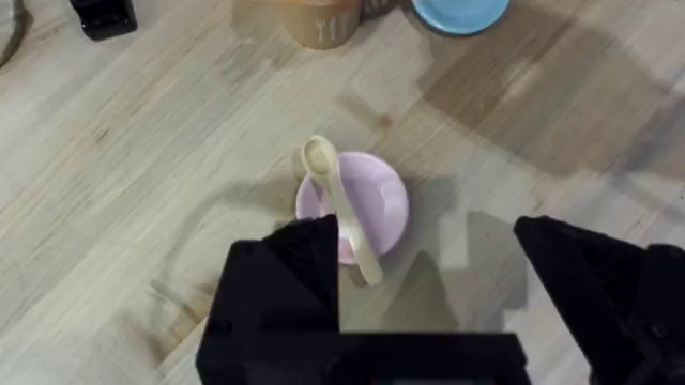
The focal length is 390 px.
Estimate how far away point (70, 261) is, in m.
0.272
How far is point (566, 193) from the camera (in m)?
0.295
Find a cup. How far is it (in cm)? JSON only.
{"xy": [319, 20], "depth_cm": 25.9}
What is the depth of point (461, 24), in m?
0.296
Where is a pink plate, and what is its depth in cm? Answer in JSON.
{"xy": [371, 182], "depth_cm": 28.3}
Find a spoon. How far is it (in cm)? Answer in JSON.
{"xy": [317, 153], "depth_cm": 27.4}
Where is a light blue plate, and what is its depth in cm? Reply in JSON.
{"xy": [457, 16], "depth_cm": 29.9}
